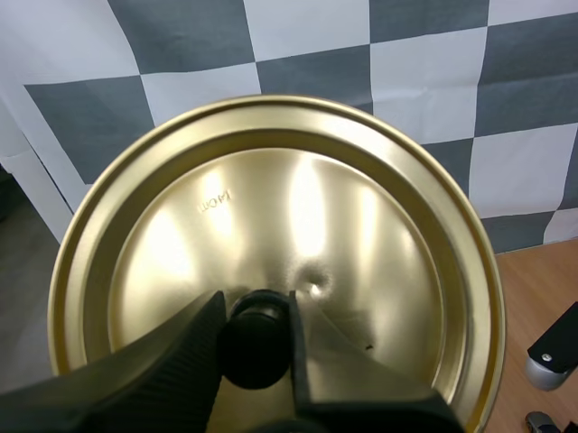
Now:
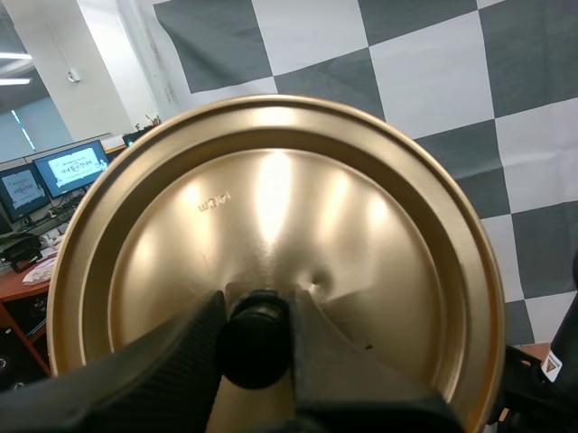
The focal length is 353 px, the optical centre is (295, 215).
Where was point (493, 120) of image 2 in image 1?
[368, 45]
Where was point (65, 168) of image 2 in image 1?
out of view
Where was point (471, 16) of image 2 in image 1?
out of view
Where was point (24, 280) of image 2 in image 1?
out of view
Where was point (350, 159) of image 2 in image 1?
moved
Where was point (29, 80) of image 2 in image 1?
out of view
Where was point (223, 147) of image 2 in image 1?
moved
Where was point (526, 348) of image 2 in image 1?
hidden
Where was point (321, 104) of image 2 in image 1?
moved
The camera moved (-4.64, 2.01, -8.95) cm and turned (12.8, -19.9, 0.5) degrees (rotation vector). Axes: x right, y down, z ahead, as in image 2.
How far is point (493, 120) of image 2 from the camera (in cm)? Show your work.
Same point in image 1: (368, 45)
Lens distortion: small
With the camera's turn undone = (368, 45) rotated by (-12.8, 19.9, -0.5) degrees = (498, 117)
Parallax in x = 498 - 493 = 5 px, too small to triangulate
Estimated depth ≈ 54.2 cm
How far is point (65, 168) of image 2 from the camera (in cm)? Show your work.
Same point in image 1: out of view, so can't triangulate
Estimated depth ≈ 305.2 cm
